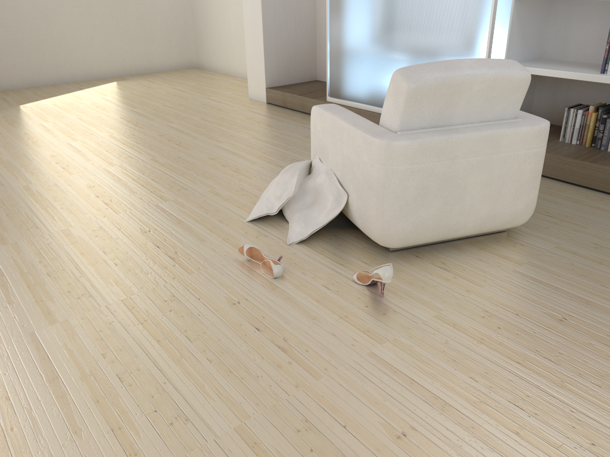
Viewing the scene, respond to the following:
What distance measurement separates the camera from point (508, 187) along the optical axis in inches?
96.9

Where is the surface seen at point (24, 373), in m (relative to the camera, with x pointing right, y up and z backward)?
(-0.95, -0.49, -1.79)

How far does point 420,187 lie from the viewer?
231cm

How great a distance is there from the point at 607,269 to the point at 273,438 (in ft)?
5.61

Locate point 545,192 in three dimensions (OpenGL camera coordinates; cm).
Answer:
(146, 22, -319)

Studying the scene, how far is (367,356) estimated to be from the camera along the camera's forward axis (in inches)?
72.3

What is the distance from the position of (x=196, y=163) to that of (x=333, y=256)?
173cm

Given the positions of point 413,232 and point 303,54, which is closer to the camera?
point 413,232

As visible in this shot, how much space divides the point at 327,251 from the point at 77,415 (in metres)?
1.32

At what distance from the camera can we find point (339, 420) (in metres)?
1.57

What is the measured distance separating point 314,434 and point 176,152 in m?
3.04

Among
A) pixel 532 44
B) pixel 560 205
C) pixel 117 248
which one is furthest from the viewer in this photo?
pixel 532 44

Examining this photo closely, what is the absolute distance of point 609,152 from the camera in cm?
335

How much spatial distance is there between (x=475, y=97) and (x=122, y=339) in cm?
177

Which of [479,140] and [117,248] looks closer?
[479,140]

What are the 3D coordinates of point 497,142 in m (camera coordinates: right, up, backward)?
(0.85, 0.38, -2.34)

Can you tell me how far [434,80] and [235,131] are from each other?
273 cm

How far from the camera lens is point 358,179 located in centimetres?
246

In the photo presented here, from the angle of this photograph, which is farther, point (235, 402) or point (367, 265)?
point (367, 265)

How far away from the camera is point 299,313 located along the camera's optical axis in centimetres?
208

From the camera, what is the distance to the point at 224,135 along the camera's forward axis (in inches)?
179

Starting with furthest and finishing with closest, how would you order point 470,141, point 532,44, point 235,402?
point 532,44, point 470,141, point 235,402

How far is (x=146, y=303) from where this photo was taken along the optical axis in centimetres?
217
